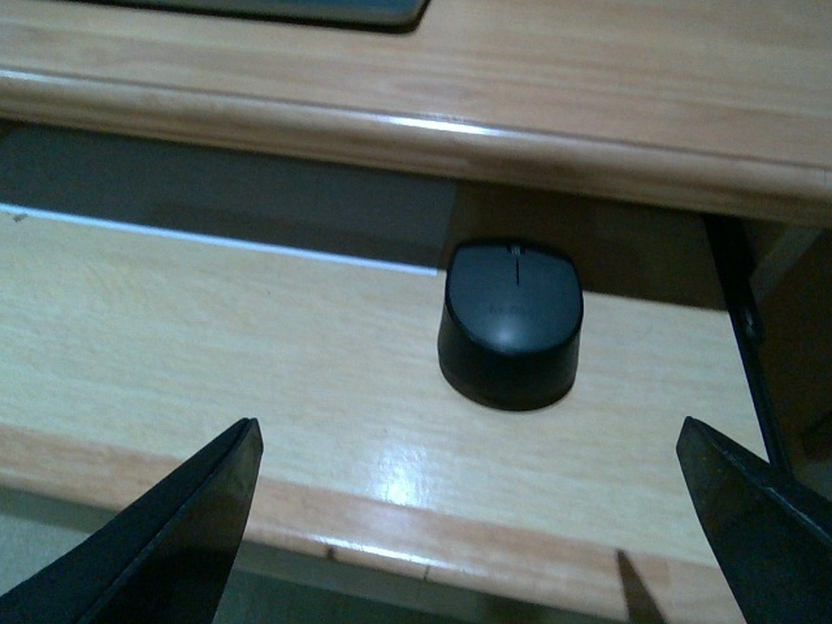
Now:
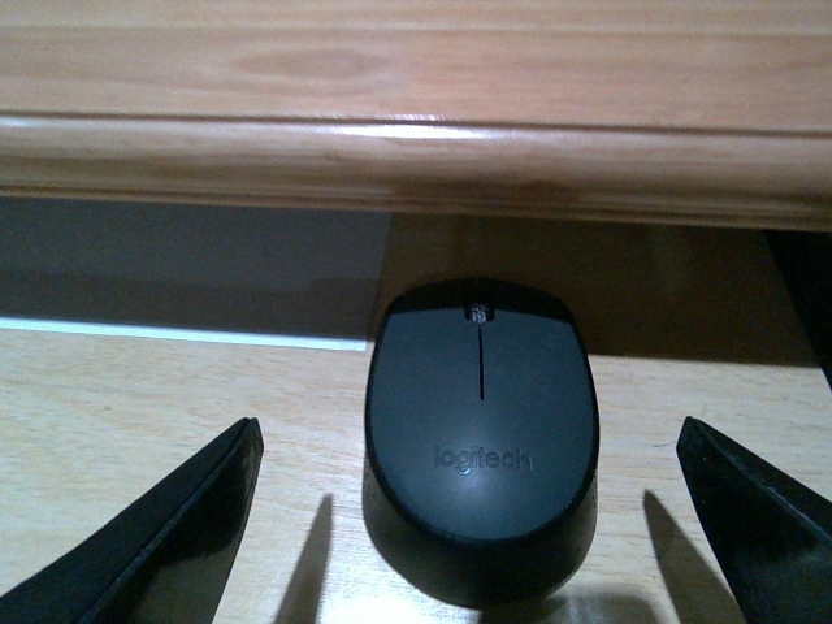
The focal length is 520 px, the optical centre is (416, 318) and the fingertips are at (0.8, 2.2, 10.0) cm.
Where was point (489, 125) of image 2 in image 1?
[538, 132]
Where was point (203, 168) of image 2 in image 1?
[377, 140]
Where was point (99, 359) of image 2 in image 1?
[259, 263]
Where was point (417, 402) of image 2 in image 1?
[478, 285]
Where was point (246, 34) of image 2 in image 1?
[399, 70]
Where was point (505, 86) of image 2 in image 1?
[547, 114]
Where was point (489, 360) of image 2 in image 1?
[522, 270]
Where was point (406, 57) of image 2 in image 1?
[492, 93]
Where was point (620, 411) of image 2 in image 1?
[598, 323]
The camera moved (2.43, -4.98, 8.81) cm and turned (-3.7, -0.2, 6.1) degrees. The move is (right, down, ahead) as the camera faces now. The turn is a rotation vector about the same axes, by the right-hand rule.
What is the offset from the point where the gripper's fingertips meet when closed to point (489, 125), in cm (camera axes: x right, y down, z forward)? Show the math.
In image 1: (538, 132)
Lens distortion: too large to triangulate
Depth by eye: about 10.5 cm
Right of the camera = (x - centre x) * depth / focal length = (489 - 416) * 10.5 / 520 = 1.5 cm
Down from the camera = (y - centre y) * depth / focal length = (125 - 318) * 10.5 / 520 = -3.9 cm
From the fingertips = (right, down, depth) - fingertips = (1.5, -3.9, 10.5) - (0.8, 2.2, 10.0) = (0.7, -6.1, 0.5) cm
Would the fingertips close on that exact spot? no
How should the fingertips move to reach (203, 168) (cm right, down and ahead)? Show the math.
In image 1: (377, 140)
Lens distortion: small
With the camera's turn undone = (377, 140) rotated by (3.7, 0.2, -6.1) degrees = (357, 107)
Disparity in x = 357 - 203 = 154 px
Pixels from centre = 357 - 416 = -59 px
Depth = (focal length * move right - pixels from centre * move ahead) / disparity = (520 * 2.43 - (-59) * 8.81) / 154 = (1263.6 - (-519.79)) / 154 = 1783.39 / 154 = 11.6 cm
Right of the camera = (x - centre x) * depth / focal length = (203 - 416) * 11.6 / 520 = -4.8 cm
Down from the camera = (y - centre y) * depth / focal length = (168 - 318) * 11.6 / 520 = -3.3 cm
From the fingertips = (right, down, depth) - fingertips = (-4.8, -3.3, 11.6) - (0.8, 2.2, 10.0) = (-5.6, -5.5, 1.6) cm
Would the fingertips close on that exact spot? no
